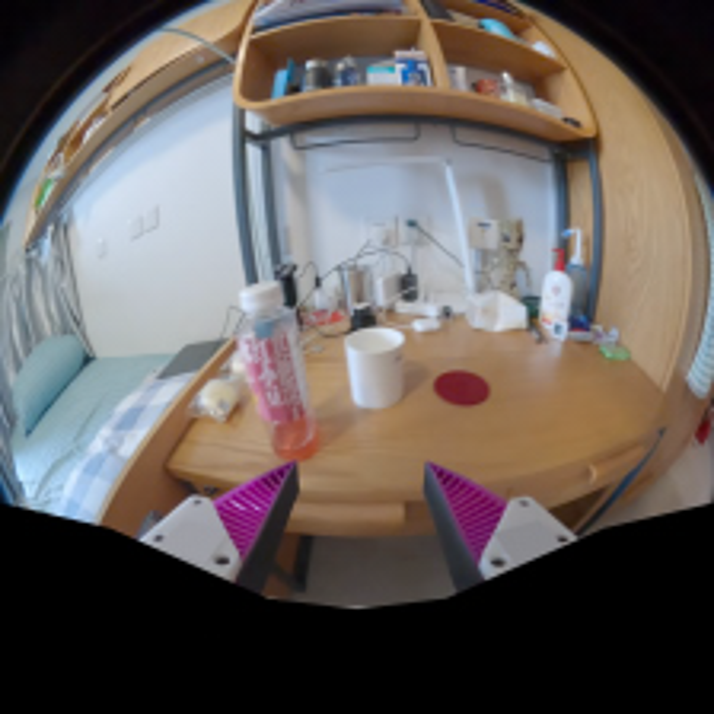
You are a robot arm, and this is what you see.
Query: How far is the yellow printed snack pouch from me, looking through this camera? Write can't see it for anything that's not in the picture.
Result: can't see it
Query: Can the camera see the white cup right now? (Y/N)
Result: Y
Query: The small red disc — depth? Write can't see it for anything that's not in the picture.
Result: 38.2 centimetres
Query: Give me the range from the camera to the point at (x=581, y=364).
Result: 40.0 centimetres
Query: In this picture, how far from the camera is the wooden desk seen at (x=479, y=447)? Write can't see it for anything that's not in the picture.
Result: 28.4 centimetres
